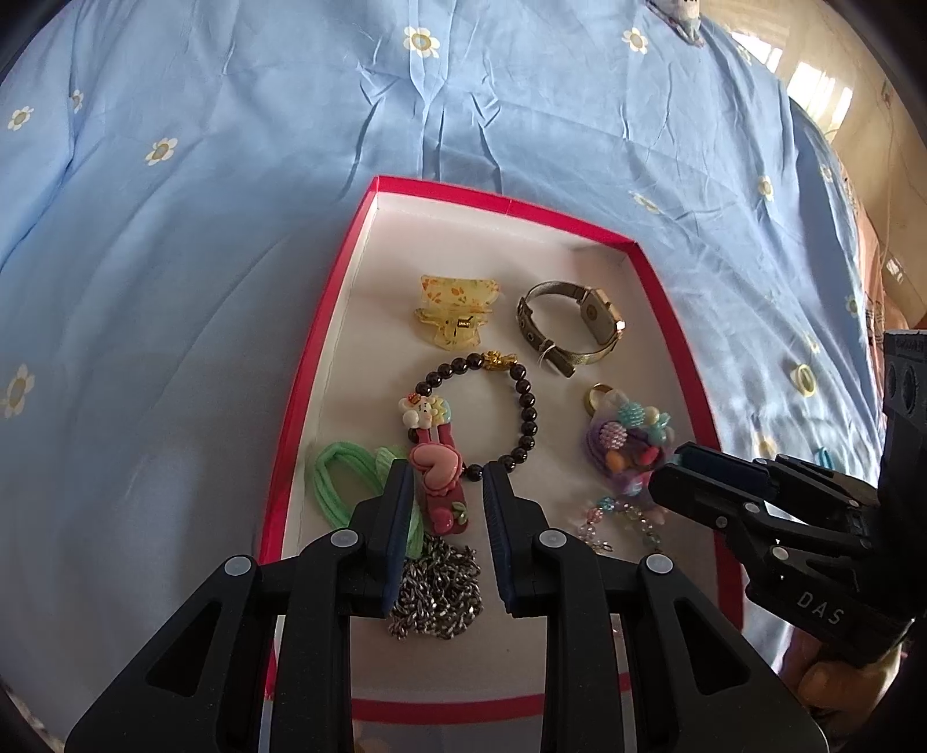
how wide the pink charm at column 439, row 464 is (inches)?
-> 0.6 inches
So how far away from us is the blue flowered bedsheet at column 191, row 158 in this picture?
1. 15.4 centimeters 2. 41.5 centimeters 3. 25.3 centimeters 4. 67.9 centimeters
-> 3
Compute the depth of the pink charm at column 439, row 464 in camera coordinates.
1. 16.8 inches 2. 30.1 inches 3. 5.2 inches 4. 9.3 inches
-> 3
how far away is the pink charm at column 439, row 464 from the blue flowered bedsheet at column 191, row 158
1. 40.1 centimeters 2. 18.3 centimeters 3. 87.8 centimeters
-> 1
